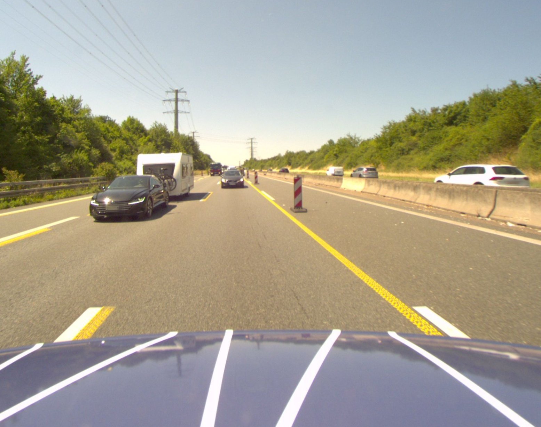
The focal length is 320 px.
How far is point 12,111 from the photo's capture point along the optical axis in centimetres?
2205

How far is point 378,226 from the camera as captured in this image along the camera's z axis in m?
9.16

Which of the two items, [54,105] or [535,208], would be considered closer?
[535,208]

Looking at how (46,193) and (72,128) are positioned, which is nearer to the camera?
(46,193)

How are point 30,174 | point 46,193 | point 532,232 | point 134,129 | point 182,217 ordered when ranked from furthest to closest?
point 134,129 > point 30,174 > point 46,193 > point 182,217 > point 532,232

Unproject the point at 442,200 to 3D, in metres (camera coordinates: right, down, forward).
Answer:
(5.74, -0.54, 11.77)

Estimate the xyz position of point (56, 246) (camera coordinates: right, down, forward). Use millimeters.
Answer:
(-4958, 778, 6840)

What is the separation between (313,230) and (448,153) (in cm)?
4516

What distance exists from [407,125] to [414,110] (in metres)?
10.0

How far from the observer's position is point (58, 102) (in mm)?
28947

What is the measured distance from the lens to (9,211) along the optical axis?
13.1m

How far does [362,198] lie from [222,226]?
9.35 meters

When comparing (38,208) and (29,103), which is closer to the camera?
(38,208)

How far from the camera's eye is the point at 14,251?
6.46 m

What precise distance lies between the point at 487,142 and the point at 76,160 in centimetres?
4677

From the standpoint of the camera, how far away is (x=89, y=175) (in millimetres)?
27461

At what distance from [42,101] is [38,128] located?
289cm

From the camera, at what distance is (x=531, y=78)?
44.9 m

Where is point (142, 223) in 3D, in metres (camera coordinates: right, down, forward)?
(-4.13, 0.32, 9.70)

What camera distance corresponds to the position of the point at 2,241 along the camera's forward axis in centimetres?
732

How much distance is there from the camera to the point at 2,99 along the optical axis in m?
20.7

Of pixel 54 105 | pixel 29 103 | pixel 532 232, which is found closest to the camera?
pixel 532 232

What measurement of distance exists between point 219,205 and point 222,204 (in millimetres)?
151
